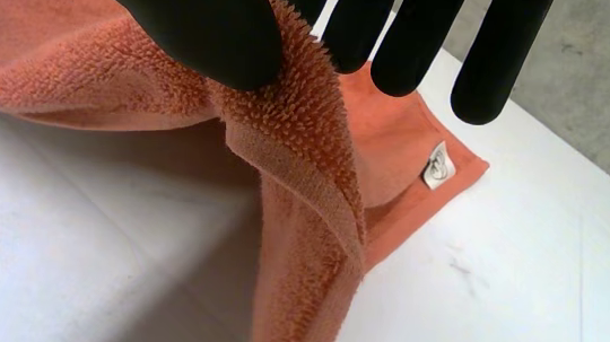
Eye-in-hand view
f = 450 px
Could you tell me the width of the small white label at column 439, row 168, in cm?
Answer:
2.8
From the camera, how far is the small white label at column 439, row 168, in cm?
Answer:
40.0
